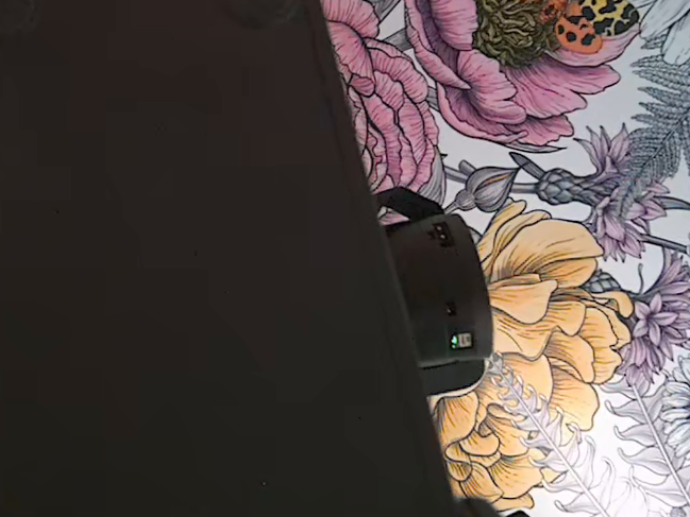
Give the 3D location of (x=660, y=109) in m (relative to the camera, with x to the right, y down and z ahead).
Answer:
(0.352, -0.170, 0.913)

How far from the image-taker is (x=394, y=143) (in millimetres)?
863

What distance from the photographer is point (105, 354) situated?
9.0 centimetres

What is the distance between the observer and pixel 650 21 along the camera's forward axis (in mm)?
893

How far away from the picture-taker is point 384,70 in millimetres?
846

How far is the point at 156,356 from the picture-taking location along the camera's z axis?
9.2 centimetres

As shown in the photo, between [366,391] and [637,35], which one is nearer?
[366,391]

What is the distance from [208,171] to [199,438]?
0.035m

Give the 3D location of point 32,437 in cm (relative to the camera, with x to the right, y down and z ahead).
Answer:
(-3.8, 2.0, 8.5)

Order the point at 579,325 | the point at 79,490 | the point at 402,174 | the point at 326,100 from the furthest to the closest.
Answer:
the point at 579,325 > the point at 402,174 > the point at 326,100 > the point at 79,490

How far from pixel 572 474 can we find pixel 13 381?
95.2 cm

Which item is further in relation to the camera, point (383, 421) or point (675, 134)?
point (675, 134)

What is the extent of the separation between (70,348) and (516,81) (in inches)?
33.31

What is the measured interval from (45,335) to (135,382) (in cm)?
1.3

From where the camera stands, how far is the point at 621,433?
970 millimetres

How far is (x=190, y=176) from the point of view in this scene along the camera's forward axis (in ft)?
0.333

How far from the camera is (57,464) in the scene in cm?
8.5

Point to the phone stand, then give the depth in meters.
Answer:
[158,360], 0.092 meters
